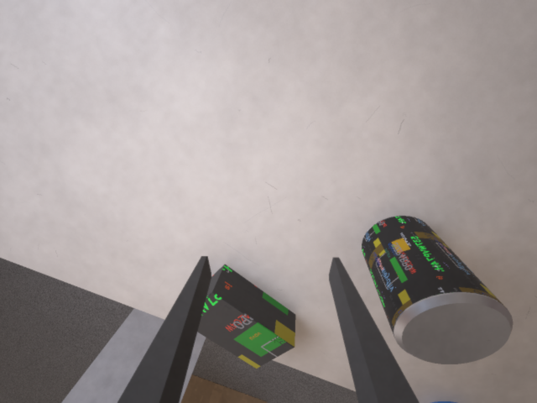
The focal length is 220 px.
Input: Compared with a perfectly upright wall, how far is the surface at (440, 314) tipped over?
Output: 90°.
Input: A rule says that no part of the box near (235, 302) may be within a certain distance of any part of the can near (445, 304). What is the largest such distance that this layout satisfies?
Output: 136 millimetres.
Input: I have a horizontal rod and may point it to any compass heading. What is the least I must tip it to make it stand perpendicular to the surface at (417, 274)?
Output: 0°.
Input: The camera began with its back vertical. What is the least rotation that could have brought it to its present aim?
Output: 63°.
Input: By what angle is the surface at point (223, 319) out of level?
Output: 0°.
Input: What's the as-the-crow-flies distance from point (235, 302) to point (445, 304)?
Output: 207 millimetres.
